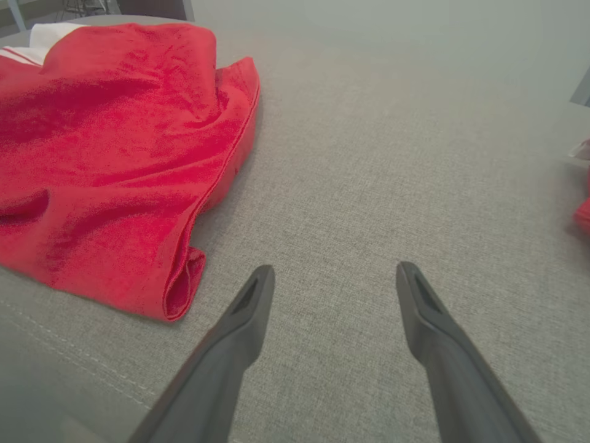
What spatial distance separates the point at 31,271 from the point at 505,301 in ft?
0.878

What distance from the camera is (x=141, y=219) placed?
195 mm

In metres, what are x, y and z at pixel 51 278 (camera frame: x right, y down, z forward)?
(-0.139, 0.033, 0.184)

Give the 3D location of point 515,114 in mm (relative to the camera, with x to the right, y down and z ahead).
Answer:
(229, -113, 297)

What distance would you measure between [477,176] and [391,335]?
0.146 m

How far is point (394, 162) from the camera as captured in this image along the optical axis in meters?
0.233

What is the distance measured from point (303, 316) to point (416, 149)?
0.553 ft

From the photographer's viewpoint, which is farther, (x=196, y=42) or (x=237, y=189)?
(x=196, y=42)

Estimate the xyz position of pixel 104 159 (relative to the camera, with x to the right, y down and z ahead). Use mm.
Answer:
(-137, -45, 239)

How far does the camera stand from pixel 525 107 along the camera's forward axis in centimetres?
31.5

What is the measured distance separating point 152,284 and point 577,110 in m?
0.461

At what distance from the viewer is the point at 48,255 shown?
18.5 centimetres

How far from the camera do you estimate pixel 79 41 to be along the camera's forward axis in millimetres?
296

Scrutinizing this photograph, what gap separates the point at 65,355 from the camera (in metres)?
0.161

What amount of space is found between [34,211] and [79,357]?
0.099 m

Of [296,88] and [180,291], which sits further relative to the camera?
[296,88]

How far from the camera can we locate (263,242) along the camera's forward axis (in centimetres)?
19.3

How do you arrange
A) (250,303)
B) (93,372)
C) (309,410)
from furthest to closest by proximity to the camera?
1. (93,372)
2. (309,410)
3. (250,303)

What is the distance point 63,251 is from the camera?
7.38 inches

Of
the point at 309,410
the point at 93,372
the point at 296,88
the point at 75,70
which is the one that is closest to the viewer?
the point at 309,410

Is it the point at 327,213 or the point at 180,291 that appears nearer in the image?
the point at 180,291

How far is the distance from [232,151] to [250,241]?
69 millimetres

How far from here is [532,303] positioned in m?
0.150
